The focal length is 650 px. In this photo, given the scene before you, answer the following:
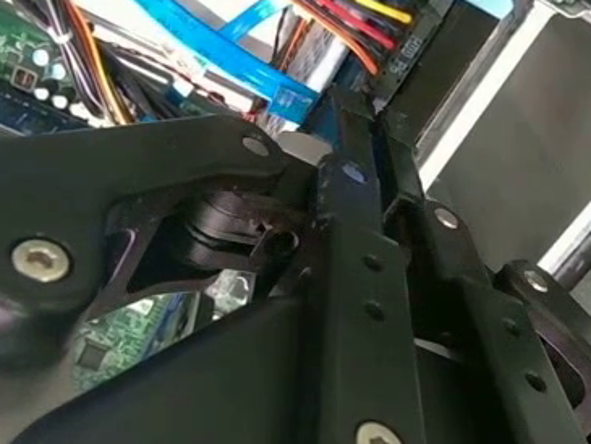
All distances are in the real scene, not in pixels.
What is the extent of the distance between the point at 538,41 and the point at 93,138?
246 mm

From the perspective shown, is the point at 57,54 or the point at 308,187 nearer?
the point at 308,187

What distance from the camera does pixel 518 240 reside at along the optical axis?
0.229 m

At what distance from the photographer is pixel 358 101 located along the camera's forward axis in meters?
0.151

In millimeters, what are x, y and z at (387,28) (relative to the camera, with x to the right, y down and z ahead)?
(22, -47, 153)

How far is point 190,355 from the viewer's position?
7.4 cm

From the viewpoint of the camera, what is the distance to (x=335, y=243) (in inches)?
3.58

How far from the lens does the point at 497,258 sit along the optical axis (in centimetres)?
24.1

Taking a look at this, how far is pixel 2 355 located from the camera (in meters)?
0.069

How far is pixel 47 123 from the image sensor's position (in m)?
0.308

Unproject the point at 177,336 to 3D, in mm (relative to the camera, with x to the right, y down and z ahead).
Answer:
(-61, 58, 339)

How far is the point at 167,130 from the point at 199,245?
2.0cm

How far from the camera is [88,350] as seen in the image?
0.409 meters

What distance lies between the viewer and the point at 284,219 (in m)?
0.113

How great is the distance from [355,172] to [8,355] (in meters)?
0.069

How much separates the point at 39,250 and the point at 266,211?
46 millimetres

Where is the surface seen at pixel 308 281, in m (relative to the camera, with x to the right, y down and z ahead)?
(0.002, 0.008, 0.090)

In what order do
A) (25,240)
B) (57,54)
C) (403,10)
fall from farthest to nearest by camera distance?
(57,54)
(403,10)
(25,240)

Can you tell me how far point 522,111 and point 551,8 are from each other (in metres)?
0.124

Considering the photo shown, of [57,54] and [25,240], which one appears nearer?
[25,240]

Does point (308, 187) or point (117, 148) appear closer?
point (117, 148)

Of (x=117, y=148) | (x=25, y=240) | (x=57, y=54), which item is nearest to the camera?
(x=25, y=240)
